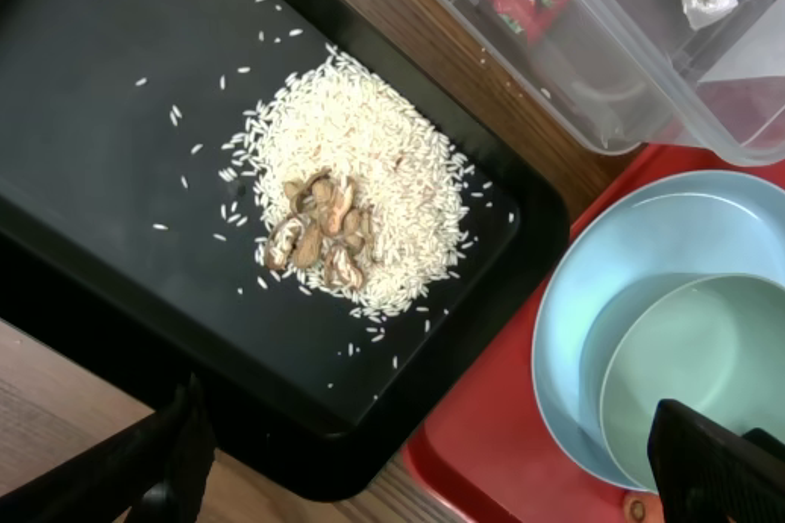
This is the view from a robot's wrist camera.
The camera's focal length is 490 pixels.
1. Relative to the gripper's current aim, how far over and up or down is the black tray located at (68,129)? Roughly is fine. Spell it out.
Left one hundred sixty-four millimetres, up twenty-five millimetres
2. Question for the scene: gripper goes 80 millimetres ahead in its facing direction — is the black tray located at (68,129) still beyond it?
Yes
